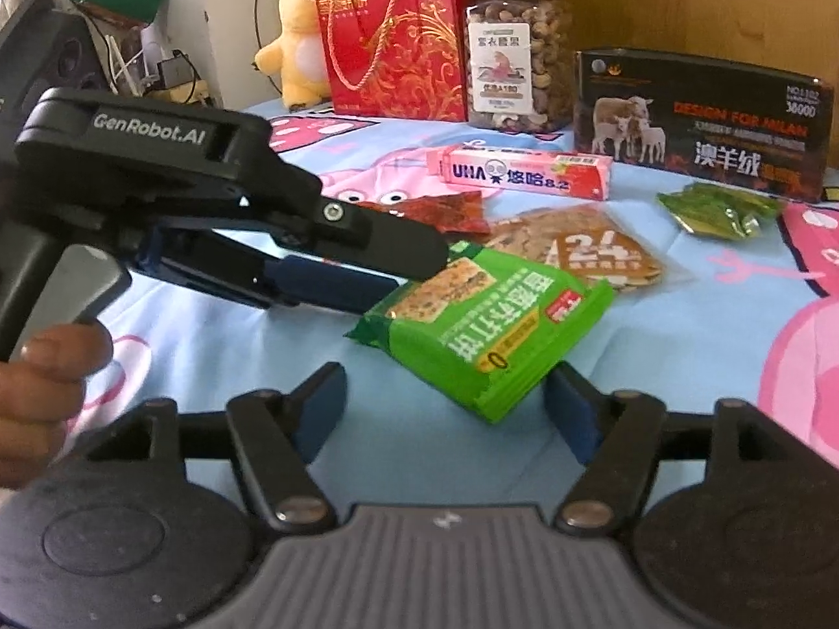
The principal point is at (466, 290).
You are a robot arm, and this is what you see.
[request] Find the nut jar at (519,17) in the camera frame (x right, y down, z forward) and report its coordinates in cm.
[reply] (6.7, -21.4, 39.0)
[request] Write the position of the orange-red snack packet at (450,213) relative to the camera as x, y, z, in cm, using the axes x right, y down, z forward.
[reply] (0.3, -2.4, 25.7)
